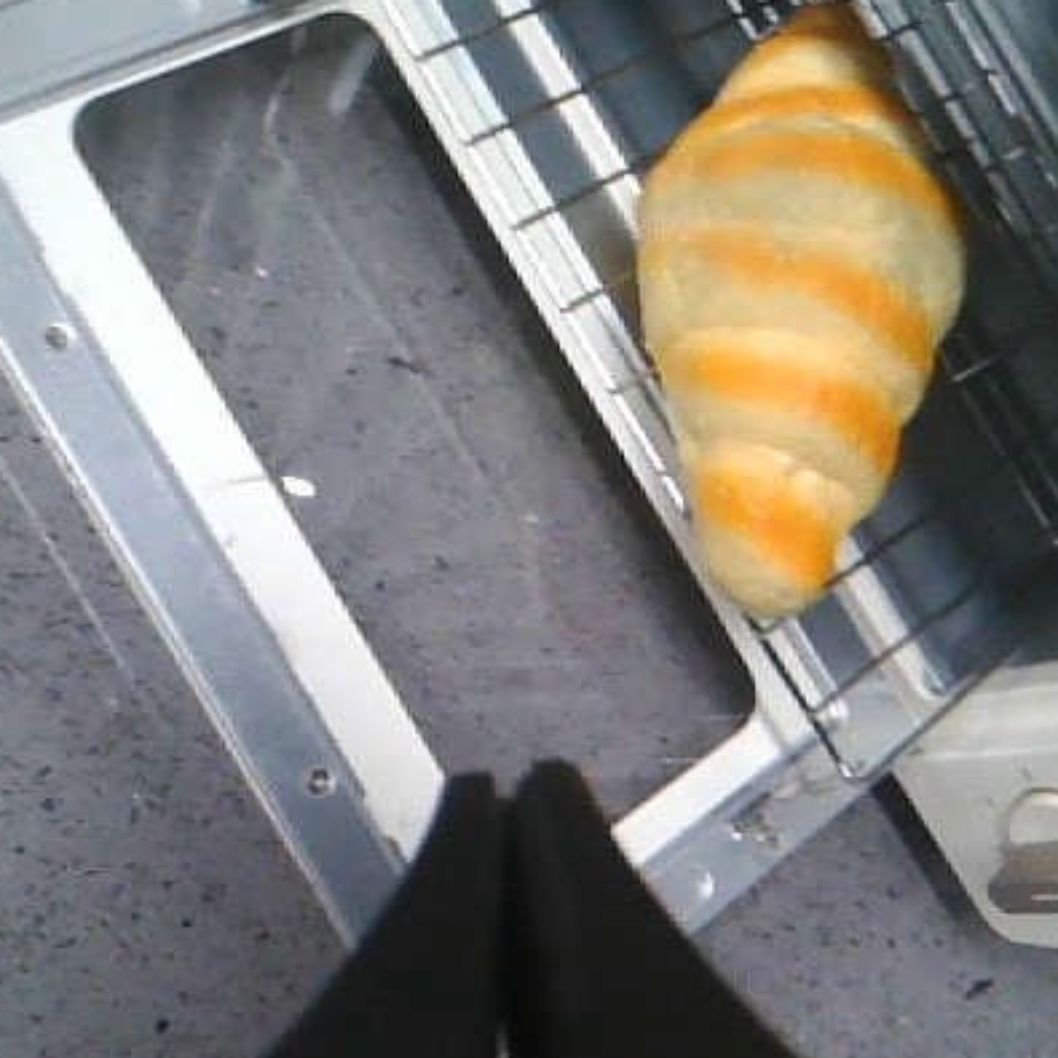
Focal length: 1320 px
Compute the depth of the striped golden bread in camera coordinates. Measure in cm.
About 29.1 cm from the camera.
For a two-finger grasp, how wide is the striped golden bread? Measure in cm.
Somewhere near 7.3 cm.
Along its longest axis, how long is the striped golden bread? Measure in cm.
It's 11.5 cm long.
